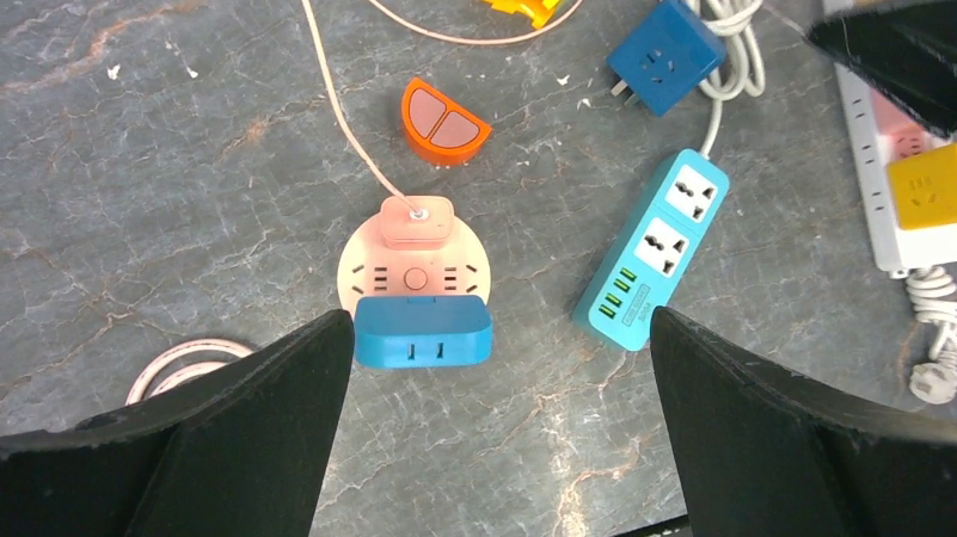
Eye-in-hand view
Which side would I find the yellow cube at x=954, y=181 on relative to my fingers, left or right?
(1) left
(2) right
2
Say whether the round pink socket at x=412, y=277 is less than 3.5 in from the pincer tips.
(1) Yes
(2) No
2
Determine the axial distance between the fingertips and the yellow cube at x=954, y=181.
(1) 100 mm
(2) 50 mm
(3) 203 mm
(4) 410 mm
3
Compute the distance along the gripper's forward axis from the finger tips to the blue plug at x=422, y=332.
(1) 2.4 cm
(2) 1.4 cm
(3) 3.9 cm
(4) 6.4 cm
3
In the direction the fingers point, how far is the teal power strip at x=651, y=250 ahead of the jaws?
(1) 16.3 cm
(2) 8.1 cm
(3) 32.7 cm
1
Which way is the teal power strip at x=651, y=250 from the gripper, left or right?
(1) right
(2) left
1
